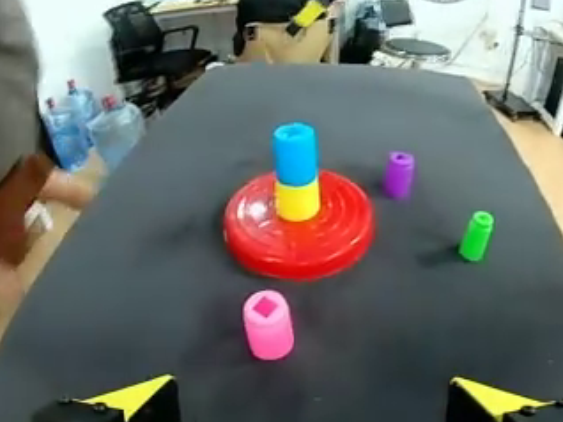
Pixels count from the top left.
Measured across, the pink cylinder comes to 3.9 centimeters.
